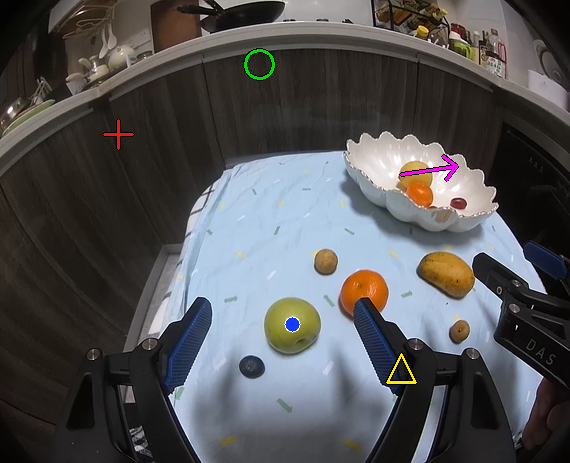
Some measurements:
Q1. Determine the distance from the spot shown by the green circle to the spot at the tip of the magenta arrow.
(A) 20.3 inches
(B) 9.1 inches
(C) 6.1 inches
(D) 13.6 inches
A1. A

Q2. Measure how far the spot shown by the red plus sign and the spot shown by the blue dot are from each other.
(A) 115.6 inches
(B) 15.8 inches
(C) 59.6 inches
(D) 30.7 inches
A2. D

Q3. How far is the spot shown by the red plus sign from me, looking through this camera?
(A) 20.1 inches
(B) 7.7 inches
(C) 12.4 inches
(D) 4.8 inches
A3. A

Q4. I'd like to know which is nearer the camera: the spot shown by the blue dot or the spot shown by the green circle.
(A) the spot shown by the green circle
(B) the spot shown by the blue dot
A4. B

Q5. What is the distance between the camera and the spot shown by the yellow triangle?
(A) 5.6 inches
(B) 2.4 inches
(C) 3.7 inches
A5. B

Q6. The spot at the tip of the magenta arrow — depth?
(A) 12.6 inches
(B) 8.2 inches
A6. A

